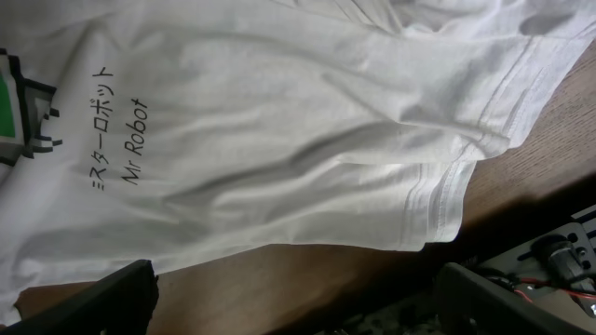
jaw tip to the white fabric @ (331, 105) distance = 16.3 centimetres.
